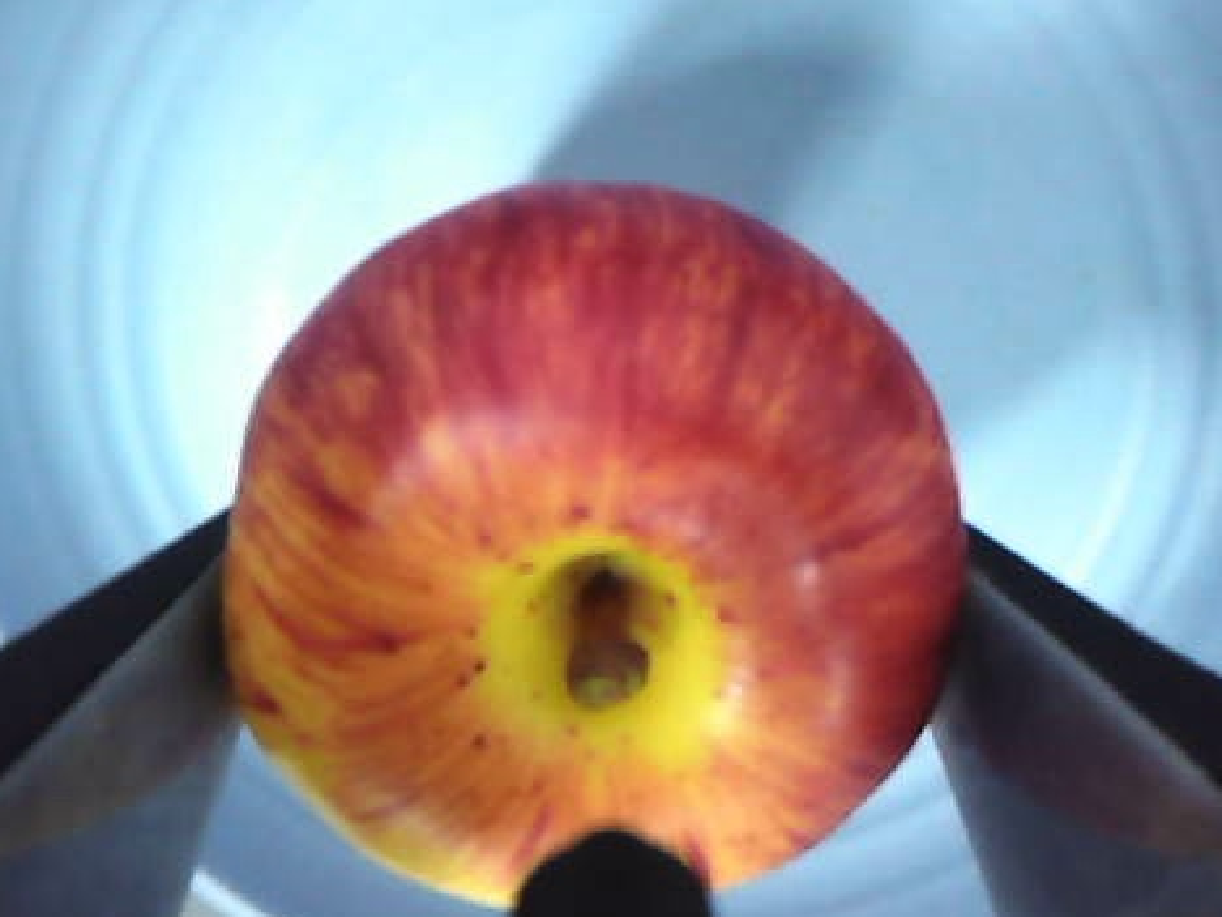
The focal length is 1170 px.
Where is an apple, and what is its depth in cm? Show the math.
Pixel: (594, 547)
Endpoints: (228, 543), (964, 543)
Apparent span = 964 - 228 = 736 px
True span ≈ 6.4 cm
Depth = focal length * true span / apparent span = 1170 * 6.4 / 736 = 10.2 cm
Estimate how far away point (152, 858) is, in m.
0.101
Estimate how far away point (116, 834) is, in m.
0.094
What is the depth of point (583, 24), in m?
0.172
